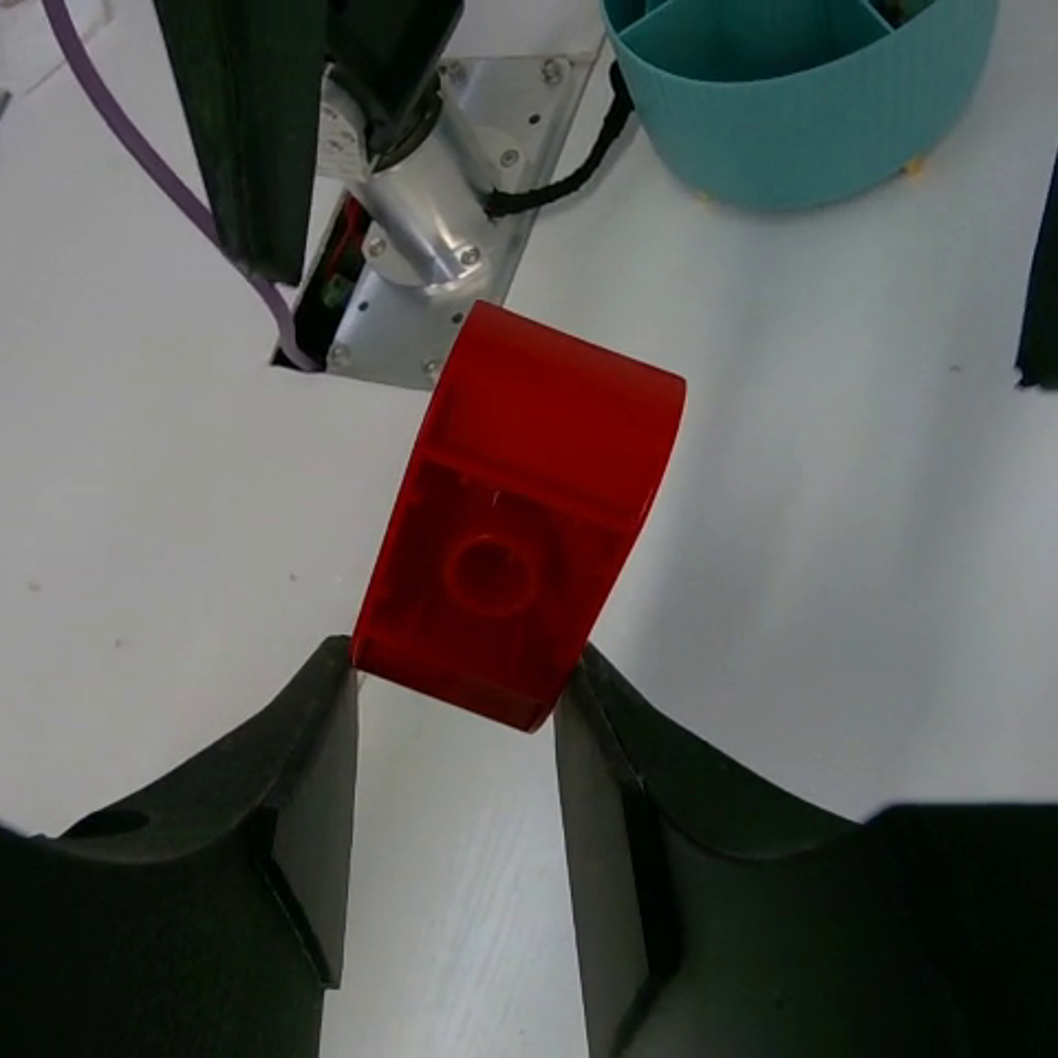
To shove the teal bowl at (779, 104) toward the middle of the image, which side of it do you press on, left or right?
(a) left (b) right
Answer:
b
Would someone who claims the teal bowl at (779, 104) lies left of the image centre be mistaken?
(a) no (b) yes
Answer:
b
